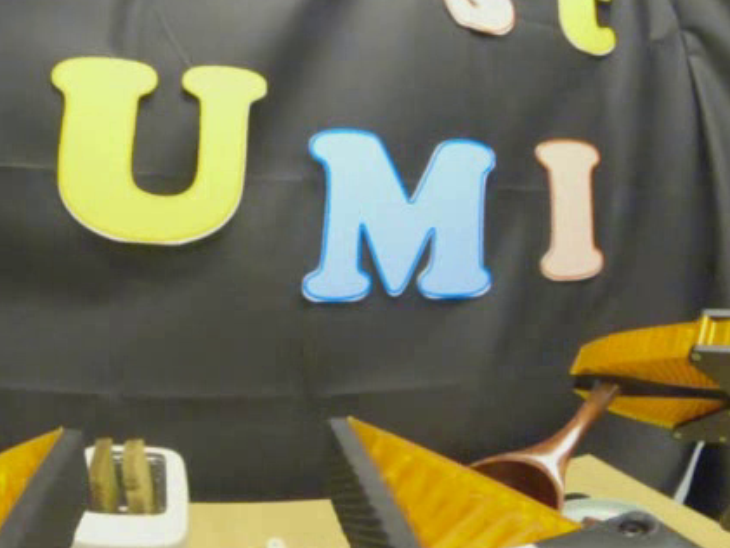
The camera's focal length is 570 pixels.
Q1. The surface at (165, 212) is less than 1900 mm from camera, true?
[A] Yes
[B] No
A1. [A] Yes

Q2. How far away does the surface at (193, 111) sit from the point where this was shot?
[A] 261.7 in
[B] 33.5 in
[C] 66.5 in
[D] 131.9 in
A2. [B] 33.5 in

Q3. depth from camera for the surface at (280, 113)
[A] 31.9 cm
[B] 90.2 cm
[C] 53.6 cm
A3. [B] 90.2 cm

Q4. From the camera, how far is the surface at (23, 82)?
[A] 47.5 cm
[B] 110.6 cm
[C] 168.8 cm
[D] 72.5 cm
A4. [D] 72.5 cm

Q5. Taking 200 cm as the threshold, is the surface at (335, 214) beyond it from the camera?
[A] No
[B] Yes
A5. [A] No

